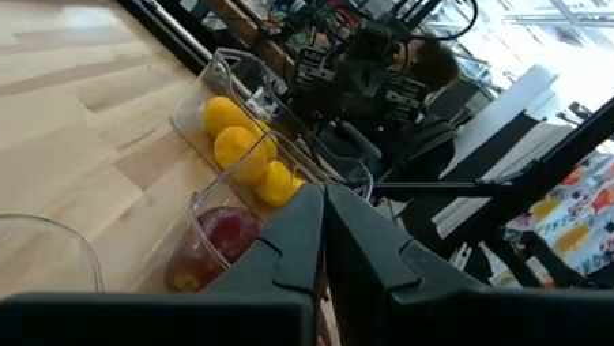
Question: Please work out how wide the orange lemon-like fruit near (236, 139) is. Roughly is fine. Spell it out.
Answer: forty-nine millimetres

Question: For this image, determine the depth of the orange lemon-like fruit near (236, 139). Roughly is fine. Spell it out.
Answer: five hundred thirty-seven millimetres

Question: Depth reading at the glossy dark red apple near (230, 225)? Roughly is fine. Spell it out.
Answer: three hundred thirty-two millimetres

